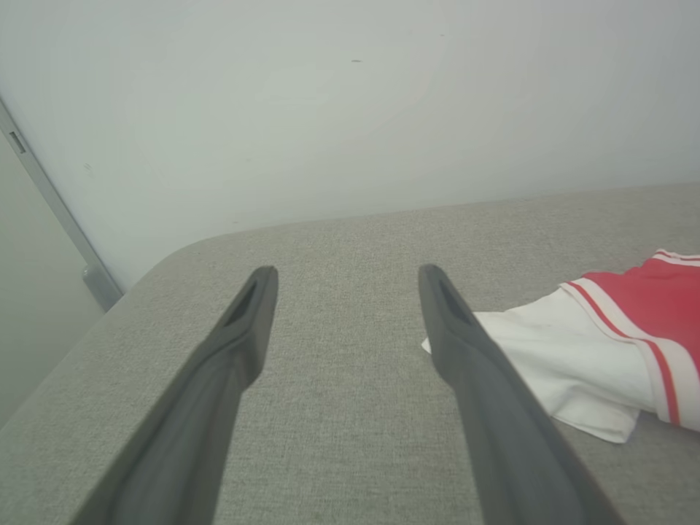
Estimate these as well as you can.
**Question:** need distance the spot at (5, 472) to the spot at (317, 353)
[A] 9.0 in [B] 12.9 in
**Answer:** A

**Question:** Please report the distance between the lens and the spot at (5, 472).
[A] 6.4 in [B] 9.5 in
**Answer:** B

**Question:** Tell me: the spot at (353, 293) or the spot at (394, 438), which is nearer the camera?
[A] the spot at (394, 438) [B] the spot at (353, 293)
**Answer:** A

**Question:** Tell me the distance from the viewpoint to the spot at (597, 41).
[A] 8.3 in [B] 16.9 in
**Answer:** B

**Question:** Which is closer to the camera if you compare the spot at (317, 353) and the spot at (155, 100)?
[A] the spot at (155, 100) [B] the spot at (317, 353)
**Answer:** B

**Question:** What is the depth value of the spot at (55, 387)?
[A] 7.8 in [B] 12.0 in
**Answer:** B

**Question:** Straight-line distance, the spot at (55, 387) to the spot at (597, 41)?
[A] 27.7 in [B] 10.8 in [C] 6.8 in [D] 17.3 in
**Answer:** A

